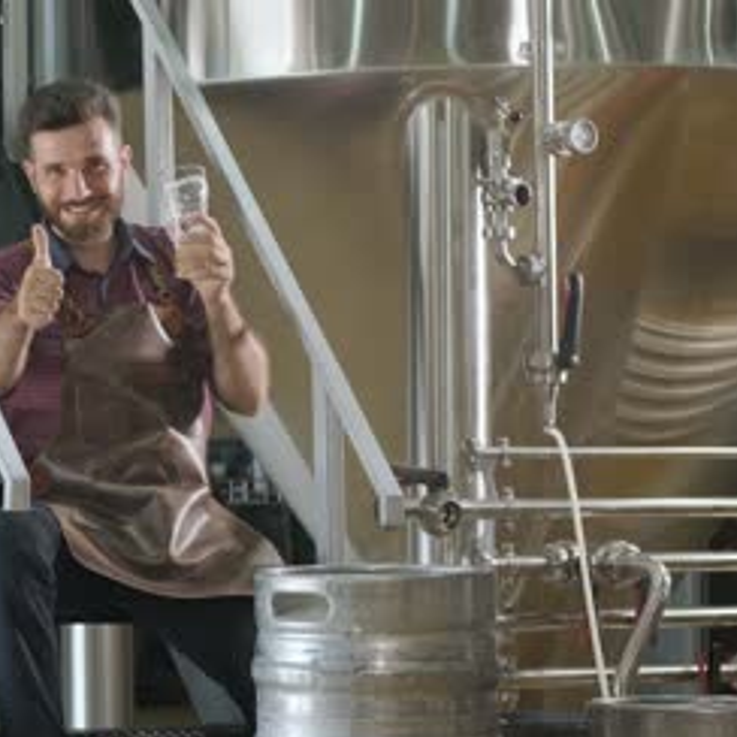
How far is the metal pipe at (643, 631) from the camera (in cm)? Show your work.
Endpoints: (608, 542), (629, 693)
Actual span ≈ 25.1 cm
Span in pixels = √((629 - 608)² + (693 - 542)²) = 152 px
Focal length ≈ 2520 px
Depth = focal length · actual span / span in pixels = 2520 · 25.1 / 152 = 416.1 cm
